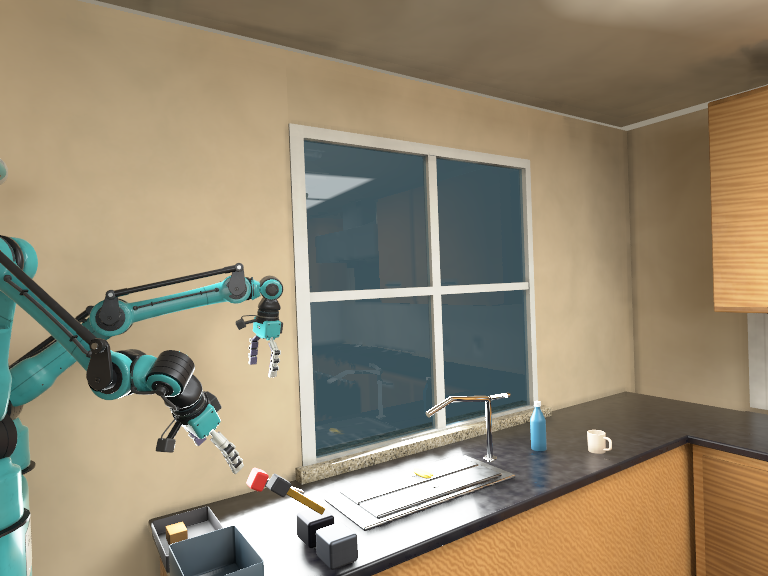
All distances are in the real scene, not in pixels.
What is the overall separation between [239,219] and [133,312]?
2.228ft

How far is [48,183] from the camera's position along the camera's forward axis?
1586 millimetres

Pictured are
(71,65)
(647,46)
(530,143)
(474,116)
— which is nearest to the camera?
(71,65)

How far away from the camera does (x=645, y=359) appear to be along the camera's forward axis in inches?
131.28

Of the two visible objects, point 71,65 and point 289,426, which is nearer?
point 71,65

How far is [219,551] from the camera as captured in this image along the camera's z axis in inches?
55.68

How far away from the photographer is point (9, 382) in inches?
38.21

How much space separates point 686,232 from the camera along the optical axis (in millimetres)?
3089

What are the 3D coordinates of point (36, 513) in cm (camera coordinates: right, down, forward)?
(-108.4, 70.3, 156.0)

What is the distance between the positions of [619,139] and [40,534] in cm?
363.5

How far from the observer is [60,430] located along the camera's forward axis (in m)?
1.597

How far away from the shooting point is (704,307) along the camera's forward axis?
3020mm

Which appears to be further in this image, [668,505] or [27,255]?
[668,505]

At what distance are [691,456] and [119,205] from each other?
2794 mm

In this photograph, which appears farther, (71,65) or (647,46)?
(647,46)

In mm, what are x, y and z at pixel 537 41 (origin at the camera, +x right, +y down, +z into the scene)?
(660, -1059, 2149)

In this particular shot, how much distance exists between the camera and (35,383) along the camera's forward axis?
126.0 cm

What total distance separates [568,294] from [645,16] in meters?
1.527

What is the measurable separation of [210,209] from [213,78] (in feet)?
1.615

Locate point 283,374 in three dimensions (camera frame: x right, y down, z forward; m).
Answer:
(-0.405, 0.348, 2.013)

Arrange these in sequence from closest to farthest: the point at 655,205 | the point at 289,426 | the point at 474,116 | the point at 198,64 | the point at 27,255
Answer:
the point at 27,255 → the point at 198,64 → the point at 289,426 → the point at 474,116 → the point at 655,205

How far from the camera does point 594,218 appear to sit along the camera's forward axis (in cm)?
317.0

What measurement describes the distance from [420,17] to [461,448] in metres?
1.851
